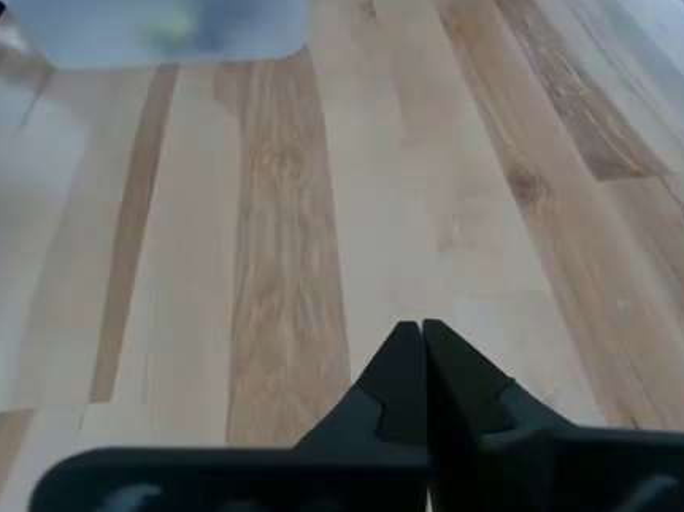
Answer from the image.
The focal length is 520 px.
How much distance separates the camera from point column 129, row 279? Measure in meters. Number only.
0.233

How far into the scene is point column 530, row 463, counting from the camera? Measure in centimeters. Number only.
4.9

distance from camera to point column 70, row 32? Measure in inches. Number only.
12.7

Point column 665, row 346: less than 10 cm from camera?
no

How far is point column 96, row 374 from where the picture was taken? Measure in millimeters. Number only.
205

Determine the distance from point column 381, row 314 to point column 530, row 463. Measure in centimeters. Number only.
16.5

